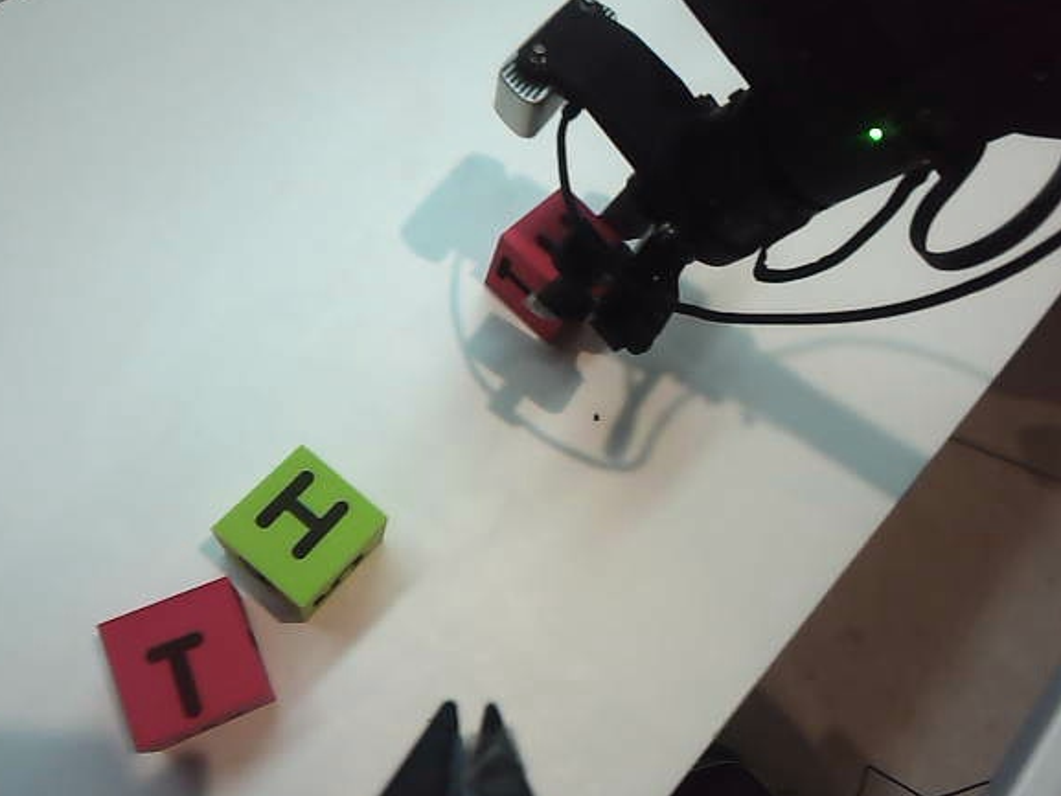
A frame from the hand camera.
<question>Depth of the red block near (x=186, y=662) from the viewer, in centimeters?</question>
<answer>~32.5 cm</answer>
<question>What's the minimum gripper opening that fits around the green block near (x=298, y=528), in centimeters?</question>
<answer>~5.4 cm</answer>
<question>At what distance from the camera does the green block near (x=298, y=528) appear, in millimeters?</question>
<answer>~354 mm</answer>
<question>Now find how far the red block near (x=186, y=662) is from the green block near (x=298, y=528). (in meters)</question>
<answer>~0.065 m</answer>
